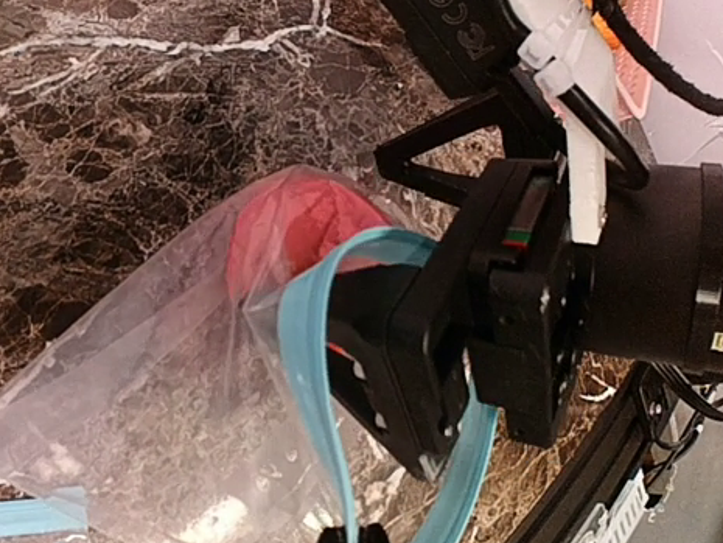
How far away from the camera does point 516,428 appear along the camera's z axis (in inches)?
5.49

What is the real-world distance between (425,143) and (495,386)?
11.5 cm

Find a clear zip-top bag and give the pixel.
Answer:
(122,417)

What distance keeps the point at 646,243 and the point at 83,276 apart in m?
0.20

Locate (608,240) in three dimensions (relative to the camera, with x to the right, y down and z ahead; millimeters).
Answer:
(62, -8, 124)

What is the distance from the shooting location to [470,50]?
109 millimetres

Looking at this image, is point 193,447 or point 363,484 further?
point 363,484

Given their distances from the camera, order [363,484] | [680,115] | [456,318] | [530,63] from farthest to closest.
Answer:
[680,115] → [363,484] → [456,318] → [530,63]

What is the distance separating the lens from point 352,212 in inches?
8.10

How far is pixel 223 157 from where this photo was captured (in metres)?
0.24

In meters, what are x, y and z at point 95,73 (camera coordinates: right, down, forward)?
(-0.118, -0.088, 0.206)

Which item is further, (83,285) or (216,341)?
(216,341)

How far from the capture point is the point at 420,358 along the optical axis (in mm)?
107

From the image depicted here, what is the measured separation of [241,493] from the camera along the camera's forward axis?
21.6 cm

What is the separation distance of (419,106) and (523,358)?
0.23 m

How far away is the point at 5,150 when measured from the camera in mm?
179

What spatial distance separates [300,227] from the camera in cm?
20.6

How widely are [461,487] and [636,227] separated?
0.294 feet
